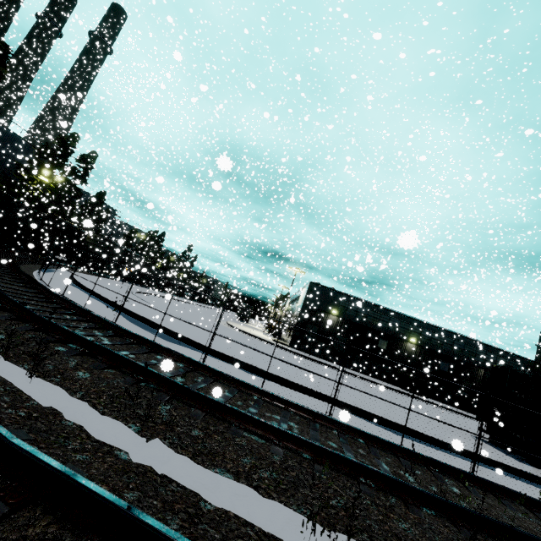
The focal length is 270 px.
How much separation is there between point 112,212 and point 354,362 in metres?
56.2

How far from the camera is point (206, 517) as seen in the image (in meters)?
2.53

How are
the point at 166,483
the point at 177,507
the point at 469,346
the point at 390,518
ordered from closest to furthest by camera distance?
1. the point at 177,507
2. the point at 166,483
3. the point at 390,518
4. the point at 469,346

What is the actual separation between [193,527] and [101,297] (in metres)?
16.1

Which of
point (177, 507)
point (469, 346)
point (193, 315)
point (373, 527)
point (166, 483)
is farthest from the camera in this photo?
point (469, 346)

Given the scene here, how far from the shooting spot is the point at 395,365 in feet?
100

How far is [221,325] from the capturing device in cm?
3114

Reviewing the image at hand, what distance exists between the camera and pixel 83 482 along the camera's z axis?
6.66 feet

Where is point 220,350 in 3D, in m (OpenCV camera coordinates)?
(-2.13, 3.38, 11.45)

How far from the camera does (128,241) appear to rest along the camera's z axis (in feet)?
209

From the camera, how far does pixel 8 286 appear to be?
8.97 meters

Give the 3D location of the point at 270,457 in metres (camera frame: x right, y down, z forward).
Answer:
(0.01, 2.73, 3.95)

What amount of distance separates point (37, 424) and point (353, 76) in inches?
420

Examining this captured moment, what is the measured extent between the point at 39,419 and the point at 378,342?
32.3 metres

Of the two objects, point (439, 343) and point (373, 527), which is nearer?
point (373, 527)

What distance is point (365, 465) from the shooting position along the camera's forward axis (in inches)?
167

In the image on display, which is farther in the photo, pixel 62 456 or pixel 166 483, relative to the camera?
pixel 166 483

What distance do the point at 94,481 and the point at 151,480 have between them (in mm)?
579

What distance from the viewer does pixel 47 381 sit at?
13.3 feet

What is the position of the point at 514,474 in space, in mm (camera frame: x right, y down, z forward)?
(8537, 7146, 9469)

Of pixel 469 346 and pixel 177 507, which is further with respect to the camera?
pixel 469 346

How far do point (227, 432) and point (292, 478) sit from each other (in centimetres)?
116

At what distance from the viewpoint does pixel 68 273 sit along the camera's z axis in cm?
2656
